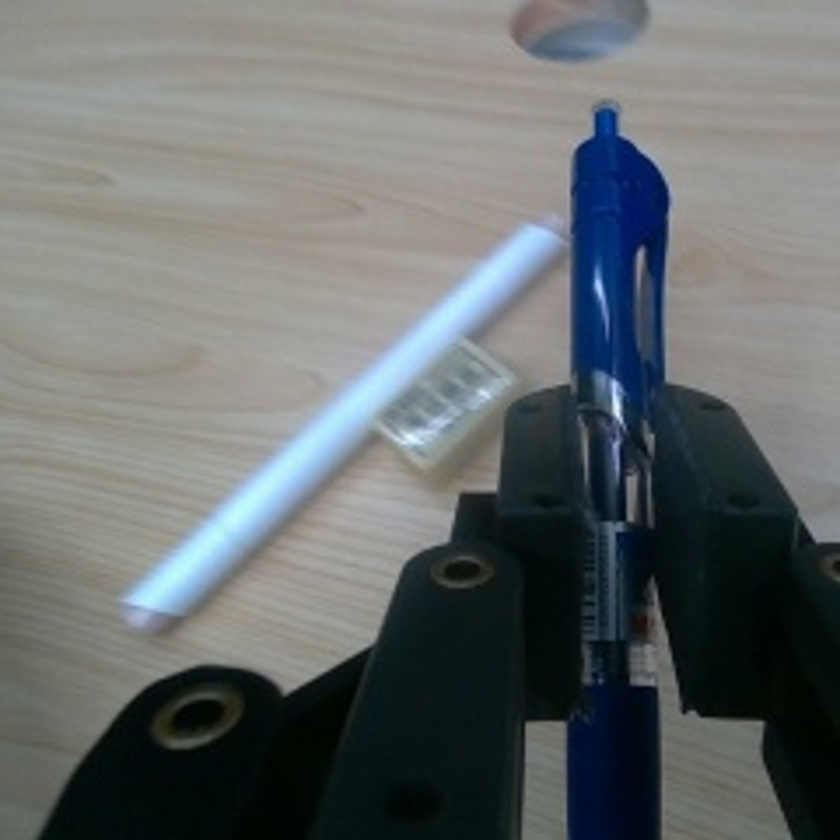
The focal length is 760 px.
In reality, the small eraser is 2.1 centimetres wide.
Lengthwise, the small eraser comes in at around 3.2 centimetres.
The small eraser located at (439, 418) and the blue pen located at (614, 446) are 8.6 centimetres apart.
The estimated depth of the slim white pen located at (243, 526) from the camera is 17.7 centimetres.
